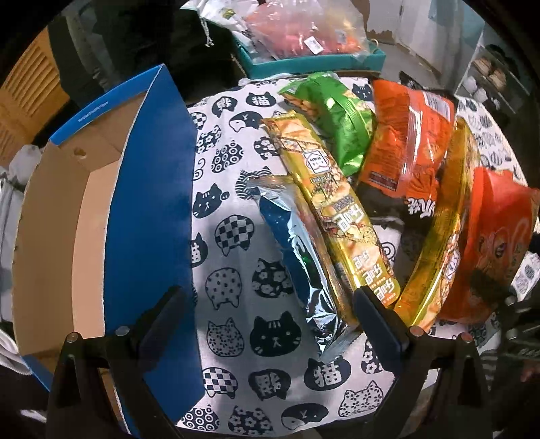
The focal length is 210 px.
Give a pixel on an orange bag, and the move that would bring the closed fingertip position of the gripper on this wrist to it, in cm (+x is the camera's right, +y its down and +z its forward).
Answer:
[408, 142], offset (11.3, -10.3, -0.3)

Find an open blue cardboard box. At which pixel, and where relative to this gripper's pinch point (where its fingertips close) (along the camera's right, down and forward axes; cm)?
(152, 203), offset (-8.2, -5.2, -0.2)

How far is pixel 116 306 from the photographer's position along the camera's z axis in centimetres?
7.7

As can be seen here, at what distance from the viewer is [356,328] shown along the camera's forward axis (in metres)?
0.136

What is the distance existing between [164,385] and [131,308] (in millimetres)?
58

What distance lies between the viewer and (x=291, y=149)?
0.173 m

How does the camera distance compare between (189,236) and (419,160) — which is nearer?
(419,160)

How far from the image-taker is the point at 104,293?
0.070m

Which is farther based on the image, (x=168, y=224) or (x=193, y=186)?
(x=193, y=186)

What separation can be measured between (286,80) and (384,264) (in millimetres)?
266

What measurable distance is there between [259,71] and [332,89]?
0.815ft

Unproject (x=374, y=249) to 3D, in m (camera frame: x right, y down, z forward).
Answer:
(0.084, 0.017, 0.148)

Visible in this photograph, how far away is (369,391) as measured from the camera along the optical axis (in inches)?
4.74

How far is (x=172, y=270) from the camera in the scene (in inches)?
5.81

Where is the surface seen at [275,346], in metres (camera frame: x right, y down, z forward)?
(0.005, 0.094, 0.145)

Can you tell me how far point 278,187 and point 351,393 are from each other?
188 mm

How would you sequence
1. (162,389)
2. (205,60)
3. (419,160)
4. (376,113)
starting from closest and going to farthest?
1. (162,389)
2. (419,160)
3. (376,113)
4. (205,60)

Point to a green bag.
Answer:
[341, 125]

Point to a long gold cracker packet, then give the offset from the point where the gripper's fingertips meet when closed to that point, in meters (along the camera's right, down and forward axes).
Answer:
(338, 209), offset (0.055, -0.049, 0.027)

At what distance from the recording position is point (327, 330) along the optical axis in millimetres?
131

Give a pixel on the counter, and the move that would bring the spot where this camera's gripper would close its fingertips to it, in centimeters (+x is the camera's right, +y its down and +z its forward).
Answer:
[236, 209], offset (-2.8, -5.1, 5.4)

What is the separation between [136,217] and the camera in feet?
0.353
